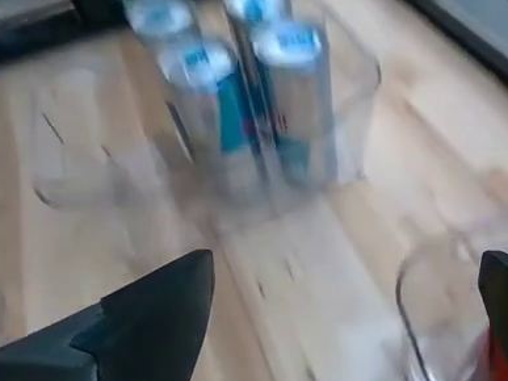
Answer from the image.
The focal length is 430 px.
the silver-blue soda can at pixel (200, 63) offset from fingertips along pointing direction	21 centimeters
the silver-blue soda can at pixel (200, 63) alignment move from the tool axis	left: 9 centimeters and up: 4 centimeters
